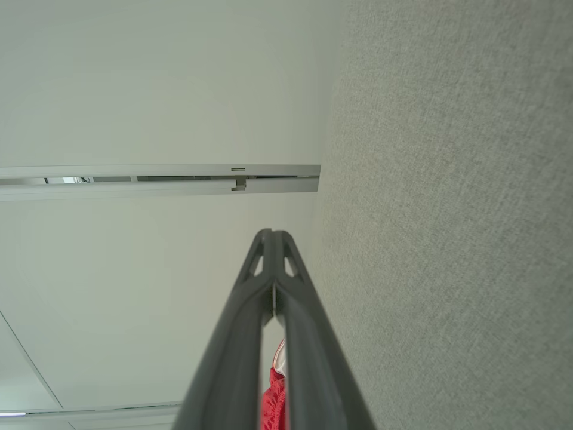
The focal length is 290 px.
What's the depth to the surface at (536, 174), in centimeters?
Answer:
13.0 centimeters
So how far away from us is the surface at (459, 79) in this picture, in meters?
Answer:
0.169 meters
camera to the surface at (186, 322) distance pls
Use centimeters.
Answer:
94.0 centimeters
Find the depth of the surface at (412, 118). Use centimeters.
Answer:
21.1 centimeters
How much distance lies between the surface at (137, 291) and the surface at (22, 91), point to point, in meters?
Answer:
0.578 meters
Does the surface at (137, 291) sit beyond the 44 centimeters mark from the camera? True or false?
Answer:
True
